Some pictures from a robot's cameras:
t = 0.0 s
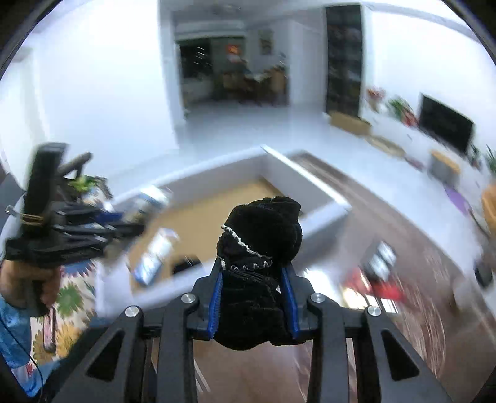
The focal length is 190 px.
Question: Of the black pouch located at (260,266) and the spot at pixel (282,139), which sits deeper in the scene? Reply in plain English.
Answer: For the black pouch located at (260,266) versus the spot at pixel (282,139), the deeper object is the spot at pixel (282,139).

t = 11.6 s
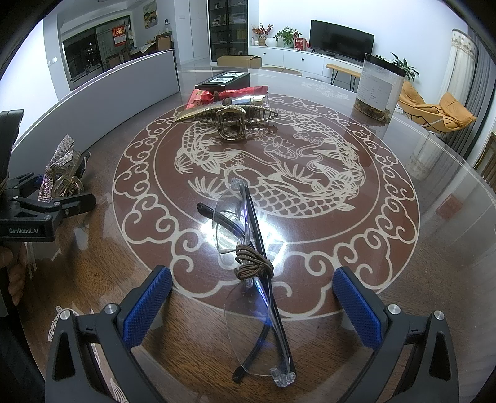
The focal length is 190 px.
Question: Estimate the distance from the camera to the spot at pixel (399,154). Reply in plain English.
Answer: The spot at pixel (399,154) sits 20.6 centimeters from the camera.

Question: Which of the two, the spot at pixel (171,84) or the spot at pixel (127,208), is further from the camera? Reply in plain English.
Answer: Between the spot at pixel (171,84) and the spot at pixel (127,208), the more distant from the lens is the spot at pixel (171,84).

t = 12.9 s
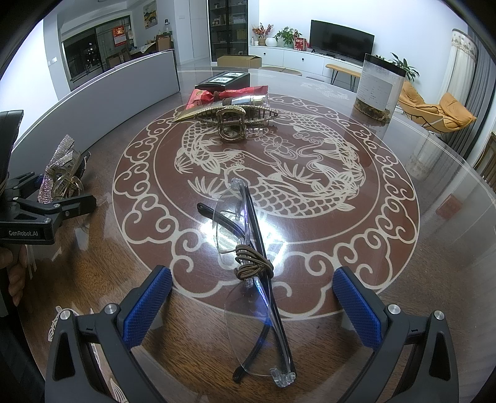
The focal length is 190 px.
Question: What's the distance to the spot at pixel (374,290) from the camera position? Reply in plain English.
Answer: From the viewpoint of this photo, the spot at pixel (374,290) is 10.6 centimeters away.

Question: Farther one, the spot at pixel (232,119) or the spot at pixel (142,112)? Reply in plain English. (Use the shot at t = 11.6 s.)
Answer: Of the spot at pixel (232,119) and the spot at pixel (142,112), the one farther from the camera is the spot at pixel (142,112).

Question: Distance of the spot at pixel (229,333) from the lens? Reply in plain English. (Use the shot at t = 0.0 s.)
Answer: Judging by eye, the spot at pixel (229,333) is 8.7 centimeters from the camera.

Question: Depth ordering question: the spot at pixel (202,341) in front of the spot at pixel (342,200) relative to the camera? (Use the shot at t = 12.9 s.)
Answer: yep

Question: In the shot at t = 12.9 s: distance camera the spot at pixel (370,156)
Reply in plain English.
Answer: The z-distance from the camera to the spot at pixel (370,156) is 19.4 centimeters.

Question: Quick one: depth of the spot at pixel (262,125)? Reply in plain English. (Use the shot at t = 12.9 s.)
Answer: Measured from the camera, the spot at pixel (262,125) is 22.2 centimeters away.

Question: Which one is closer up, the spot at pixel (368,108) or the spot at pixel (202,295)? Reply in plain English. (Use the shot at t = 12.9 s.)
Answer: Between the spot at pixel (202,295) and the spot at pixel (368,108), the nearer to the camera turns out to be the spot at pixel (202,295).

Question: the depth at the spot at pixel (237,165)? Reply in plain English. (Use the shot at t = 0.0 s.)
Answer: The distance between the lens and the spot at pixel (237,165) is 52.1 centimeters.

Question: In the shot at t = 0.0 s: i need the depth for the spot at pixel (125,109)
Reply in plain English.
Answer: The camera is separated from the spot at pixel (125,109) by 140.5 centimeters.

